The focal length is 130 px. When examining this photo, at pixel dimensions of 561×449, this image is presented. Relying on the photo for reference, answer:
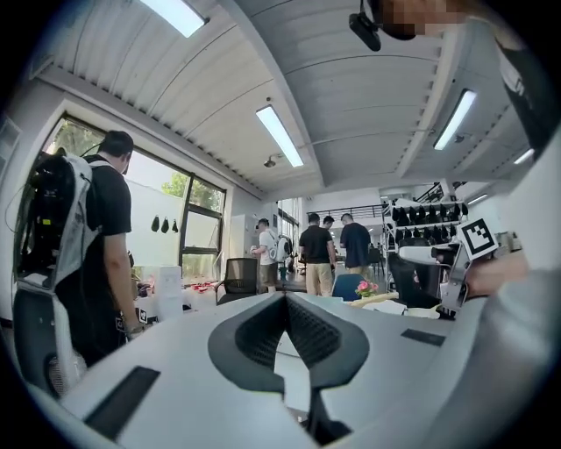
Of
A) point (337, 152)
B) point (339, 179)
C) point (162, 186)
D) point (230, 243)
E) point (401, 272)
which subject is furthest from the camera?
point (339, 179)

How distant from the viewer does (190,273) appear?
2.233 meters

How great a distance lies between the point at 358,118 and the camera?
58.01 inches

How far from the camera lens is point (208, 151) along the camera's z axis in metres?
2.163

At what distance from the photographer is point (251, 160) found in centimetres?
258.4

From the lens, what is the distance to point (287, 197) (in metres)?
3.774

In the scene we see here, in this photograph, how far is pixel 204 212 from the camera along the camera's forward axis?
2.605 metres

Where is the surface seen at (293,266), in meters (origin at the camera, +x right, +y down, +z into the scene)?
(0.422, 1.554, 5.033)

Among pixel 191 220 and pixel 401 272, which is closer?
pixel 401 272

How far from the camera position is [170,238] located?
1.933 metres

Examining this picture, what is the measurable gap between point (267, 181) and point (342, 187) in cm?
196.5

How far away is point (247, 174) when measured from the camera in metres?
3.075

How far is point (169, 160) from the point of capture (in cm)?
183.2

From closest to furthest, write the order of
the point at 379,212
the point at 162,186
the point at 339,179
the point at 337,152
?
1. the point at 162,186
2. the point at 337,152
3. the point at 339,179
4. the point at 379,212

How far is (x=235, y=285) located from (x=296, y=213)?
14.813ft

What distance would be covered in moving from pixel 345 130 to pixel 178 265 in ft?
11.946

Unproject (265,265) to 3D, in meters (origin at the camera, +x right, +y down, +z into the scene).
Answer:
(-0.309, 0.700, 2.313)

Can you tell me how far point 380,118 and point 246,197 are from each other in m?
3.336

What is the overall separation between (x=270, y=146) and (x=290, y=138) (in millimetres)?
701

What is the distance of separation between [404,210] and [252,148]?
318.2 cm

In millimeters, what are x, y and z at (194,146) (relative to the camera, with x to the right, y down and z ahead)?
(-1618, -1463, 1950)

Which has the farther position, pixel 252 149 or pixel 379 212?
pixel 379 212
